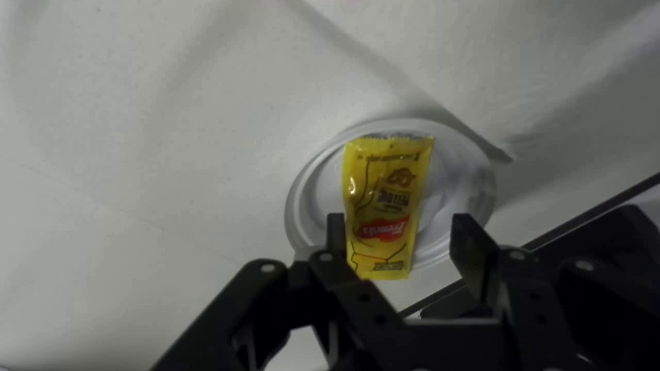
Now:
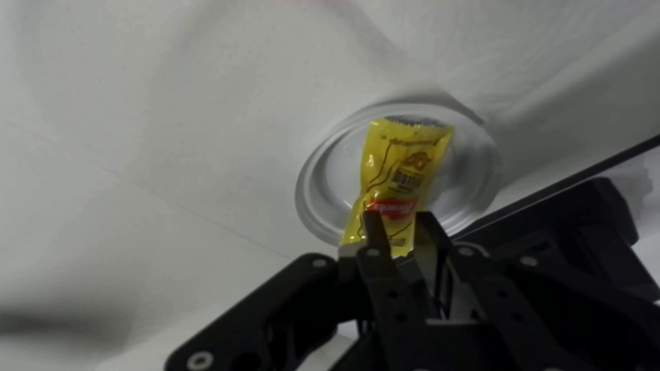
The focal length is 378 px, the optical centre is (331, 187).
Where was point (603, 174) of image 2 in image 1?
[629, 202]
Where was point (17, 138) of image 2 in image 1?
[77, 203]
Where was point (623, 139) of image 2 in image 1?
[644, 167]
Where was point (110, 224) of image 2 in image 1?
[154, 278]
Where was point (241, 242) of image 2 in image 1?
hidden
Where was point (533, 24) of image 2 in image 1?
[552, 71]
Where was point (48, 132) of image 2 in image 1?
[106, 195]
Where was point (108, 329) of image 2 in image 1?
out of view
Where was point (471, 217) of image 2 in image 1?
hidden
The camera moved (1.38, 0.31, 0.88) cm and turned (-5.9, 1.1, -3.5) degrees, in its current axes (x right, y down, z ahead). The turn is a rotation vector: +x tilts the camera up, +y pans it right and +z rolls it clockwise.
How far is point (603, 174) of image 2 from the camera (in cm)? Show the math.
Same point in image 1: (629, 202)
Lens distortion: small
Corrected for the turn = (629, 202) rotated by (5.9, -1.1, 3.5) degrees = (617, 181)
Shift in x = 617 − 603 = 14 px
Pixels from centre = 617 − 331 = 286 px
Depth = (focal length × move right − pixels from centre × move ahead) / shift = (378 × 1.38 − 286 × 0.88) / 14 = (521.64 − 251.68) / 14 = 269.96 / 14 = 19.3 cm
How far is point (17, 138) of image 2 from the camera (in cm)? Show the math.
Same point in image 1: (77, 203)
Lens distortion: small
Corrected for the turn = (77, 203) rotated by (5.9, -1.1, 3.5) degrees = (66, 148)
Shift in x = 66 − 17 = 49 px
Pixels from centre = 66 − 331 = -265 px
Depth = (focal length × move right − pixels from centre × move ahead) / shift = (378 × 1.38 − (-265) × 0.88) / 49 = (521.64 − (-233.2)) / 49 = 754.84 / 49 = 15.4 cm
